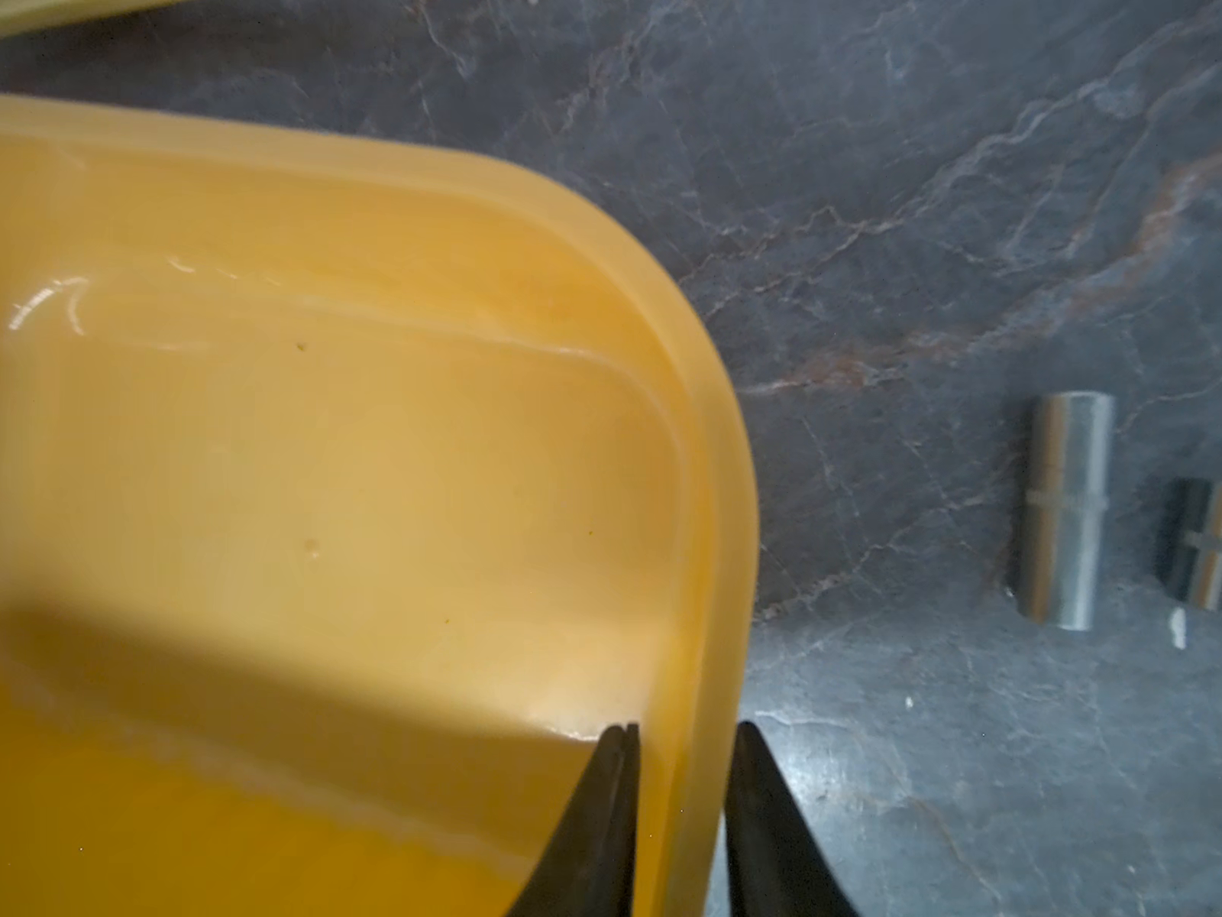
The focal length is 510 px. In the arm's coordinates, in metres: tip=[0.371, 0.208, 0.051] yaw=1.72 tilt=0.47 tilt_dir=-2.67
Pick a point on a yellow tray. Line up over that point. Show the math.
Yellow tray: at (361, 498)
Where the gripper would land: (683, 750)
Gap right in the picture ≈ -0.096 m
Gap up in the picture ≈ 0.039 m
Picture right, in the arm's axes = (cos(yaw), sin(yaw)) = (cos(1.72), sin(1.72)) = (-0.149, 0.989)
Picture up, in the arm's axes = (-sin(yaw), cos(yaw)) = (-0.989, -0.149)
Move = gap right * picture right + gap up * picture up = -0.096 * (-0.149, 0.989) + 0.039 * (-0.989, -0.149) = (-0.024, -0.101) m
Goal = tip + move = (0.371, 0.208) + (-0.024, -0.101) = (0.347, 0.107) m
Distance to move = sqrt((-0.024)^2 + (-0.101)^2) = 0.104 m
Already lined up (within 0.02 m)? 0.104 >= 0.02, so no
